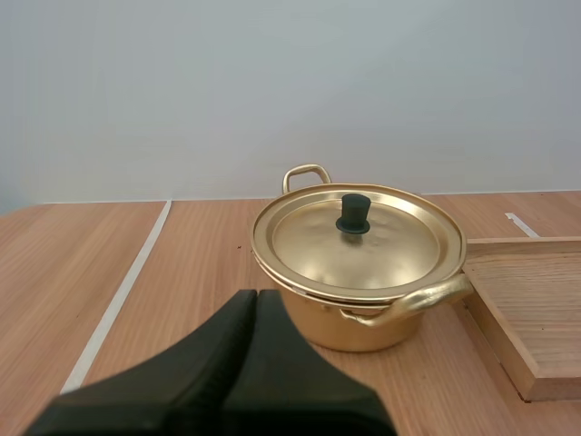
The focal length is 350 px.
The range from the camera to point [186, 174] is 47.2 cm.
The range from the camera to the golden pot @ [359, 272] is 24.3 cm.
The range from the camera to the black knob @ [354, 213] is 27.0 cm.
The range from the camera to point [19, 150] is 44.5 cm.
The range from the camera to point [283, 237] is 28.6 cm.
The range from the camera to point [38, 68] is 39.7 cm.
